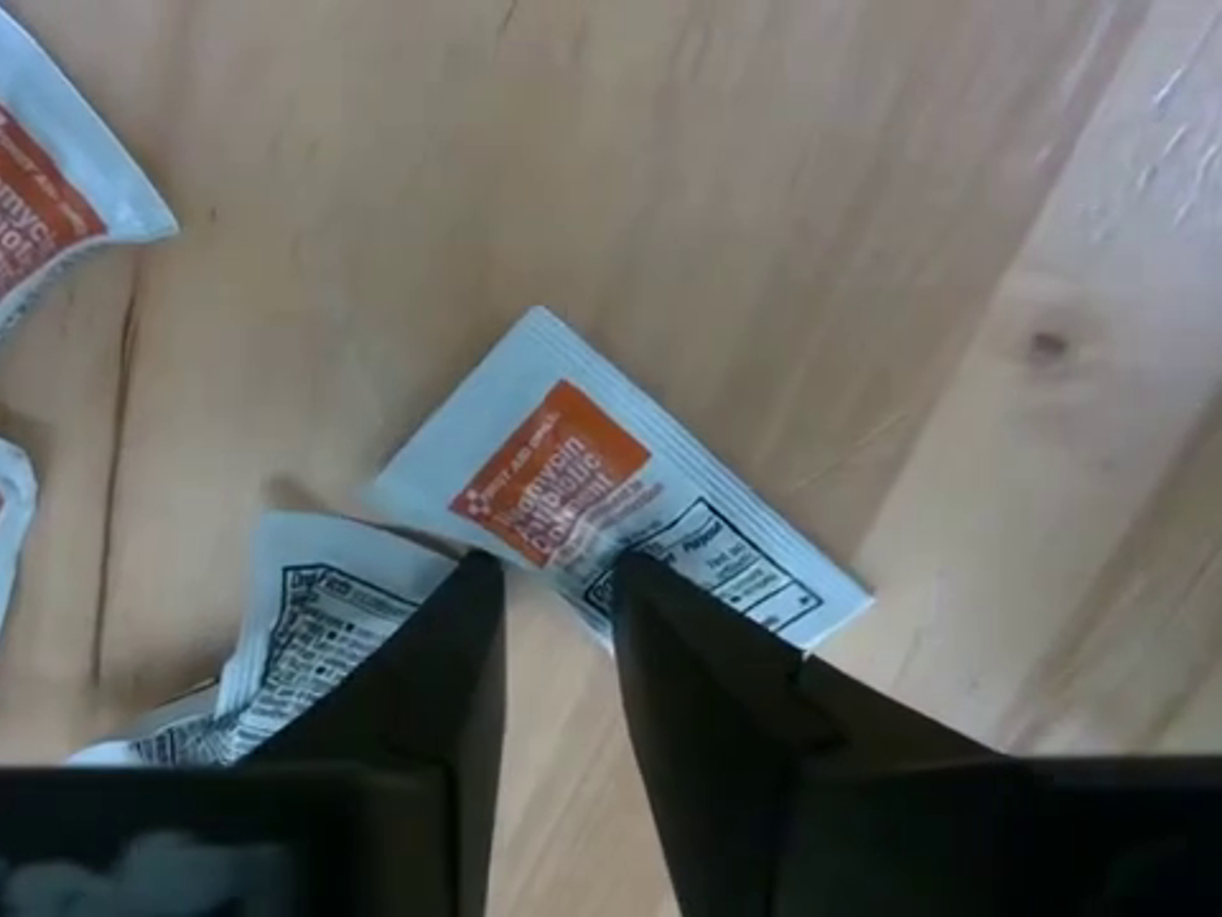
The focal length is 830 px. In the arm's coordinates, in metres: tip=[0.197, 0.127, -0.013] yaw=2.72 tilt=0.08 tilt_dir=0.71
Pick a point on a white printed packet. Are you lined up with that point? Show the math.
White printed packet: at (551, 472)
Spot straight below the gripper: (578, 594)
Gap right in the image ≈ -0.005 m
Gap up in the image ≈ 0.018 m
Image right, in the arm's axes = (cos(yaw), sin(yaw)) = (cos(2.72), sin(2.72)) = (-0.912, 0.409)
Image up, in the arm's axes = (-sin(yaw), cos(yaw)) = (-0.409, -0.912)
Move = gap right * image right + gap up * image up = -0.005 * (-0.912, 0.409) + 0.018 * (-0.409, -0.912) = (-0.003, -0.018) m
Target = tip + move = (0.197, 0.127) + (-0.003, -0.018) = (0.194, 0.109) m
Distance to move = sqrt((-0.003)^2 + (-0.018)^2) = 0.018 m
Lined up (within 0.02 m)? 0.018 < 0.02, so yes
